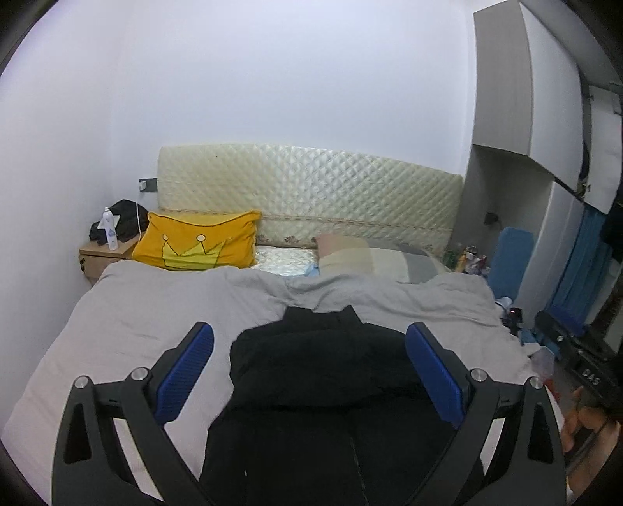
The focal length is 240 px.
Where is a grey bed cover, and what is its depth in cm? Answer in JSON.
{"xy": [156, 308], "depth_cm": 64.8}
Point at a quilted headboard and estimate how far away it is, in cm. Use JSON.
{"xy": [308, 191], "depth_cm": 115.8}
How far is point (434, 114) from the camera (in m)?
1.063
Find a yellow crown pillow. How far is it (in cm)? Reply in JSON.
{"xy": [199, 245], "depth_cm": 98.2}
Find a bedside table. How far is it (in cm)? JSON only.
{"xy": [105, 257], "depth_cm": 89.1}
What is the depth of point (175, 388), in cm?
7.2
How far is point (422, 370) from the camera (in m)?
0.094
